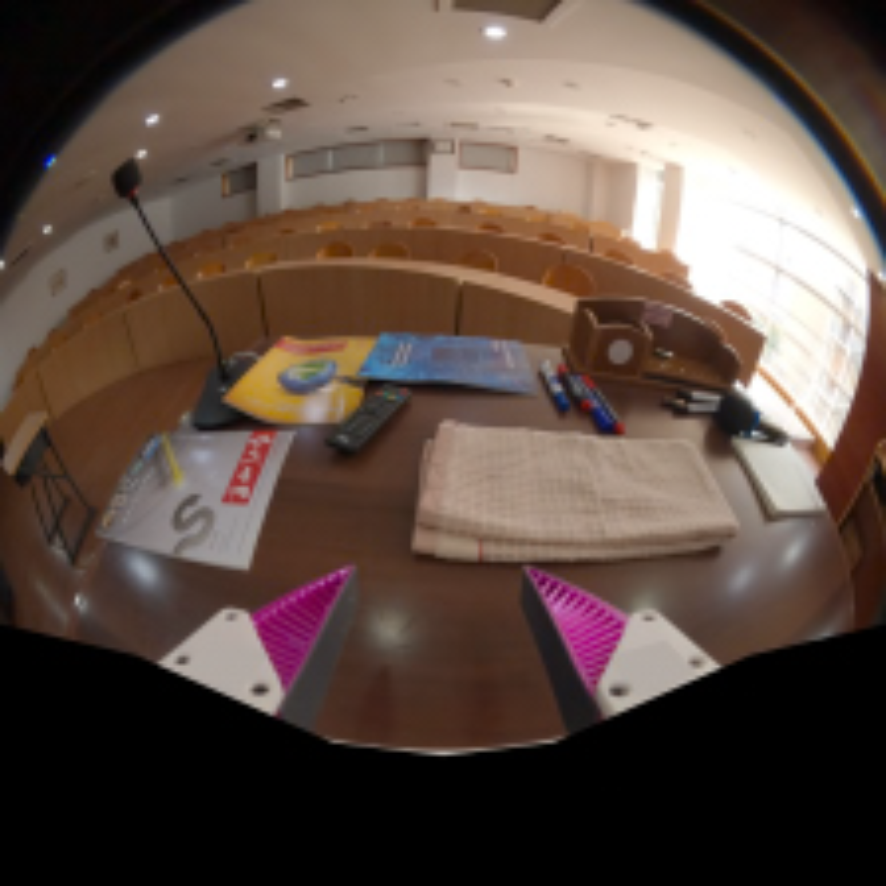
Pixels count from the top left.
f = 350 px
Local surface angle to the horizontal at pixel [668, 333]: 84°
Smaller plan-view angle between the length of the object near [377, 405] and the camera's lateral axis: 76°
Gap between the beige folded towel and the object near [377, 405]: 7 cm
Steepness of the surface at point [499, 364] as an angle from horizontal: 4°
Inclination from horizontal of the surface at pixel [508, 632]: 0°
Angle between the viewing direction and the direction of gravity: 50°
